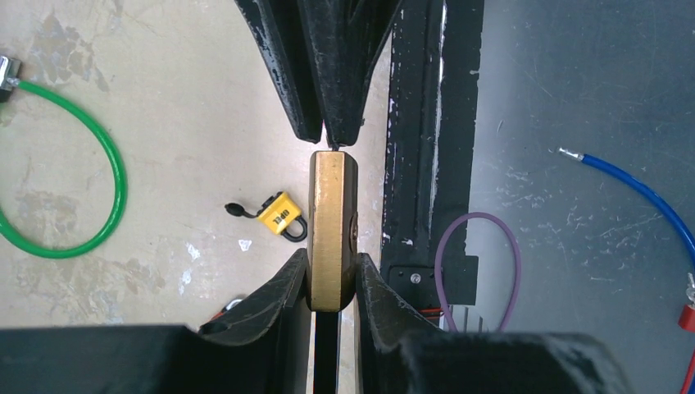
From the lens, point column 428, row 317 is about 46.3 cm away.
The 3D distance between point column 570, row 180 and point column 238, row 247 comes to 44.2 cm.
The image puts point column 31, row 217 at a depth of 46.2 cm.
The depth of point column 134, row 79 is 45.0 cm.
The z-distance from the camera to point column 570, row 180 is 45.4 cm.
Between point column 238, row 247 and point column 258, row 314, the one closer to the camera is point column 258, row 314.
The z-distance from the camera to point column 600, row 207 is 45.7 cm.
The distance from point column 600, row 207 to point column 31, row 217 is 75.0 cm.
